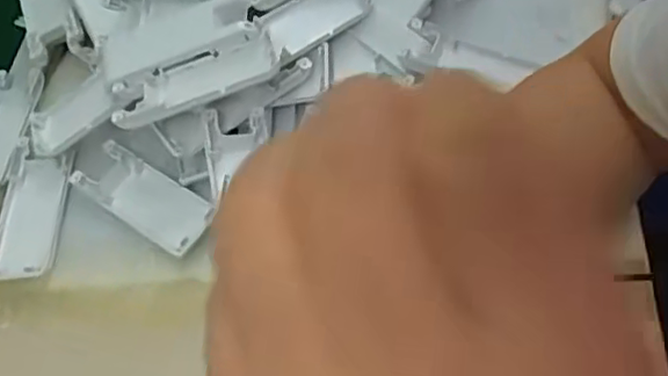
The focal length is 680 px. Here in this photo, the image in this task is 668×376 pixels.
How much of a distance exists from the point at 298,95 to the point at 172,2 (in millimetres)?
110

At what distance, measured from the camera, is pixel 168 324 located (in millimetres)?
403

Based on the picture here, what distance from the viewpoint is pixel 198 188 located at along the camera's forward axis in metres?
0.443

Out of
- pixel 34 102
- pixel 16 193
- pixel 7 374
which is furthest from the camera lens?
pixel 34 102

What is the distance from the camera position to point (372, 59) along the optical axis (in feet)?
1.469

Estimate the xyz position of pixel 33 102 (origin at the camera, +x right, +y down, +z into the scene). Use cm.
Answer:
(-21.9, -6.3, 50.2)

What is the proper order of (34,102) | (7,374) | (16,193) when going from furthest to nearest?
(34,102), (16,193), (7,374)

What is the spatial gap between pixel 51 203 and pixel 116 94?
83 mm

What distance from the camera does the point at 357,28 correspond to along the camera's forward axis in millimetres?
461

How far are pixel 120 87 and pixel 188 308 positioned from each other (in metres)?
0.143

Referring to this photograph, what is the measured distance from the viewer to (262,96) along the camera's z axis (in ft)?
1.414

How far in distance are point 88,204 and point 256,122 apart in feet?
0.401

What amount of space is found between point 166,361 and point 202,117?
5.69 inches

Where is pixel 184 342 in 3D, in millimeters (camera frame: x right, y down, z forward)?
(-84, 87, 396)

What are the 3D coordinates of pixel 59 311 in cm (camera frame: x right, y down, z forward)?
(-16.3, 7.3, 41.9)

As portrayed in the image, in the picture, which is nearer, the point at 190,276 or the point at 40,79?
the point at 190,276

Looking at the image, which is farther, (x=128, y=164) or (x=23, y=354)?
(x=128, y=164)

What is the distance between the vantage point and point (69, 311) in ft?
1.371

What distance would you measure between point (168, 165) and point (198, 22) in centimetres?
9.5

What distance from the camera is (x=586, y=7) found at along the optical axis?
475mm

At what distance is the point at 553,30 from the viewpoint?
0.463 metres

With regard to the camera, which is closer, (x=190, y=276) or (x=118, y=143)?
(x=190, y=276)

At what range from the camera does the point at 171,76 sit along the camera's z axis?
0.426 meters
